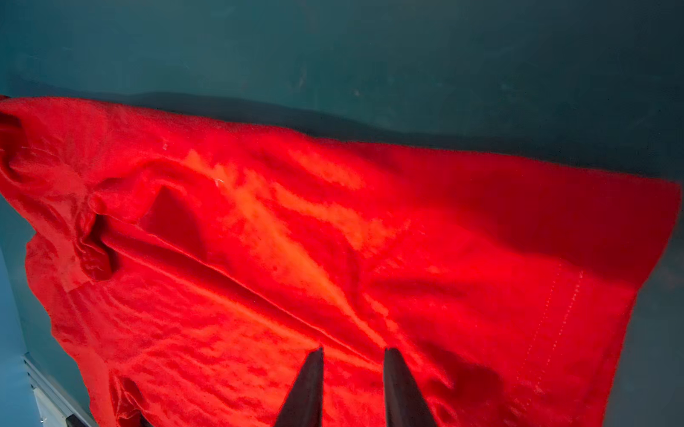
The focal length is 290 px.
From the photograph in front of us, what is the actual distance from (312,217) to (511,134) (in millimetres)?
97

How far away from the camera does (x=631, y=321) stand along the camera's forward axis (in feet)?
0.339

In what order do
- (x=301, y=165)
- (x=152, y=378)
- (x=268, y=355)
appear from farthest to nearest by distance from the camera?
1. (x=152, y=378)
2. (x=268, y=355)
3. (x=301, y=165)

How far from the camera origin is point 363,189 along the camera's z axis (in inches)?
5.35

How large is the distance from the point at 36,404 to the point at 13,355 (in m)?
0.128

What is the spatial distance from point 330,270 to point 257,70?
111 mm

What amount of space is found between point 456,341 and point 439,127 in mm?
92

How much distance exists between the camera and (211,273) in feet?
0.696

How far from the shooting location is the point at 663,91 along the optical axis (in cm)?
8.7

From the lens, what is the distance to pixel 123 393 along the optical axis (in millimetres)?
336

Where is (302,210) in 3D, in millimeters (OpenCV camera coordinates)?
(-20, -2, 153)

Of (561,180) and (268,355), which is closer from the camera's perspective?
(561,180)

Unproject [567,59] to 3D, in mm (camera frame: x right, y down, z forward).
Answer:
(78, -50, 96)

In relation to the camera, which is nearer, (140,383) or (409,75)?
(409,75)

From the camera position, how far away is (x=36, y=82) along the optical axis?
0.302 meters

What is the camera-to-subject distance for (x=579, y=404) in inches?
4.52

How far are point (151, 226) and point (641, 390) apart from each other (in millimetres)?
285

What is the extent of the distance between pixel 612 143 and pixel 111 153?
0.978 feet

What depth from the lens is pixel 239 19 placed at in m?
0.159

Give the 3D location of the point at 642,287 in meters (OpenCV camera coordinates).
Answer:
(0.107, 0.025, 0.099)

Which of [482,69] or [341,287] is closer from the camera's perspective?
[482,69]

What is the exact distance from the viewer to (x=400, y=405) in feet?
0.232

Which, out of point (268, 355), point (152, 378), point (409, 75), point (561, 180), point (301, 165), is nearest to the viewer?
point (561, 180)
